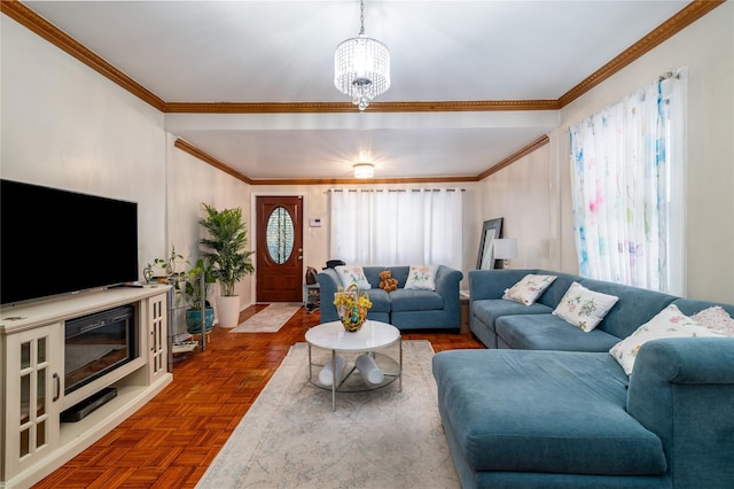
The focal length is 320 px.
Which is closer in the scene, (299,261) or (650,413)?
(650,413)

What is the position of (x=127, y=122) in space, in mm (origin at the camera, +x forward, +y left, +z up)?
(3000, 2220, 1134)

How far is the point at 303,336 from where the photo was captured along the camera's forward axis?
13.6ft

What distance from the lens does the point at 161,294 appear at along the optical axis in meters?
2.70

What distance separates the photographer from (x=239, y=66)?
2.74m

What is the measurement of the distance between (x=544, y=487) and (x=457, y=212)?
5.37 meters

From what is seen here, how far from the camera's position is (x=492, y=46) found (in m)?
2.47

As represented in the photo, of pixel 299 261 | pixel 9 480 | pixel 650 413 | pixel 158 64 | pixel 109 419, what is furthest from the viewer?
pixel 299 261

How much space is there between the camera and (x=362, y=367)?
2617 mm

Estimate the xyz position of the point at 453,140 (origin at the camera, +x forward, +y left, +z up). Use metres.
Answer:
(4.04, -1.08, 1.30)

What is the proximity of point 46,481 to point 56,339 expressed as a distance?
706 mm

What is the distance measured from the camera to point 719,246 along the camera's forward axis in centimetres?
197

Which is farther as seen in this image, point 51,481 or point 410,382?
point 410,382

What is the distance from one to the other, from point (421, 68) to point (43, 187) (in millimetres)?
2811

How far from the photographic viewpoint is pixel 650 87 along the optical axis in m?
2.37

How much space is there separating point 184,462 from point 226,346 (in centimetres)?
205

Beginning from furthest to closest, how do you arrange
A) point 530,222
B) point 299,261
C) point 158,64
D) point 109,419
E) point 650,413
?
point 299,261 → point 530,222 → point 158,64 → point 109,419 → point 650,413

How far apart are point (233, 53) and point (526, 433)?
3.06 m

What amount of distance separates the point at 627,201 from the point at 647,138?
1.57 ft

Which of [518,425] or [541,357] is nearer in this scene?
[518,425]

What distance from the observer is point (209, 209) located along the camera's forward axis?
14.4 feet

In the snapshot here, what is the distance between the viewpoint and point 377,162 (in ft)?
16.6

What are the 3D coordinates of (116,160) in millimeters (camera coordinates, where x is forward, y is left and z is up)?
(2842, 2204, 741)
